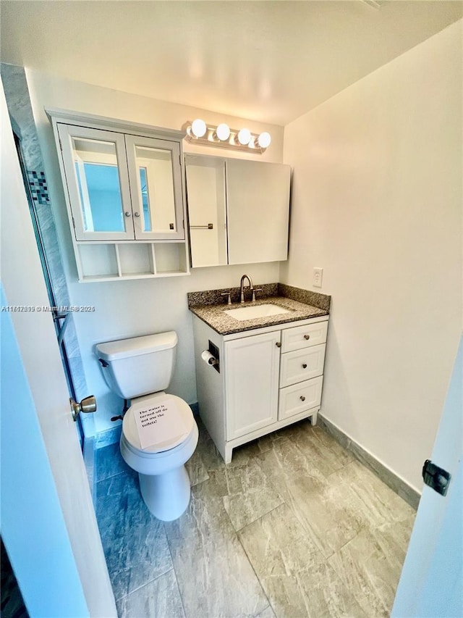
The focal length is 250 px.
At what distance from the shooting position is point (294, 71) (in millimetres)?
1202

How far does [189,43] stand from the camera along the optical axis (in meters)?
1.04

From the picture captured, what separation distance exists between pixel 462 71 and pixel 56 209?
1899 millimetres

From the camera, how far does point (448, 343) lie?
109 cm

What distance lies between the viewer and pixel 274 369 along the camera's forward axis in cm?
154

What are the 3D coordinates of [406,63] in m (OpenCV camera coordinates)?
(0.77, -1.08, 1.08)

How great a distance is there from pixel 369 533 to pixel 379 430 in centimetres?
49

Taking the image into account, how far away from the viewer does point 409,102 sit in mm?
1100

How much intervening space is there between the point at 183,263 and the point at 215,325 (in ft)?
1.63

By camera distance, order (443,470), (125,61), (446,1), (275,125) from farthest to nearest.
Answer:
(275,125) → (125,61) → (446,1) → (443,470)

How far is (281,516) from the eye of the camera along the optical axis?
1254 mm

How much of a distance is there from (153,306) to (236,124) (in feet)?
4.40

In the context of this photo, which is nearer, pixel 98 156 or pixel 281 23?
pixel 281 23

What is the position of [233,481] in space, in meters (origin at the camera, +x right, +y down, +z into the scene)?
(0.01, 1.01, 1.44)

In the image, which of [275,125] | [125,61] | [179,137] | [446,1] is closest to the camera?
[446,1]

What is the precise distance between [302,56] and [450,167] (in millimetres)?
808

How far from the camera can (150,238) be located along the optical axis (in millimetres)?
1424

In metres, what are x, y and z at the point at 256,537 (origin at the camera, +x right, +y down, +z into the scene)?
(0.12, 1.08, 1.16)

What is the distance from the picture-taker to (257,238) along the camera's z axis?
1791 millimetres

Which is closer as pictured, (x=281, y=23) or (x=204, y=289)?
(x=281, y=23)

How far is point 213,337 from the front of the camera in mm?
1488

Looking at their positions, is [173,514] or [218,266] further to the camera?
[218,266]

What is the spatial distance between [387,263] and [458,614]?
1.21 metres
